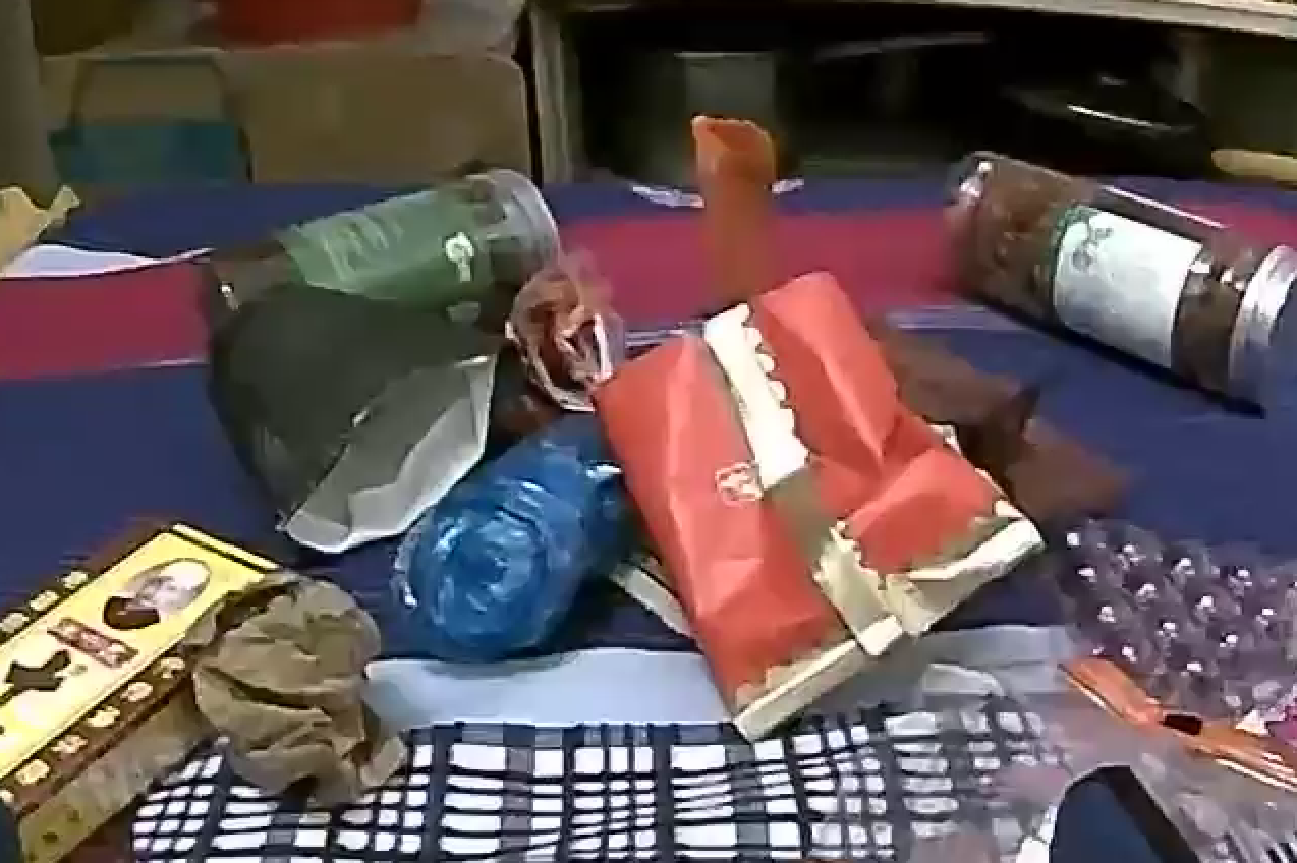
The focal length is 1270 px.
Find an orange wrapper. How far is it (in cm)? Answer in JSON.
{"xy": [815, 524], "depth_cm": 28.3}
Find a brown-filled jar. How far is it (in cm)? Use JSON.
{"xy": [1110, 265], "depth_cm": 41.0}
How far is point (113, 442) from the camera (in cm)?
41.4
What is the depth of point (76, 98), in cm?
83.7
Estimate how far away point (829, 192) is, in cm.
55.3
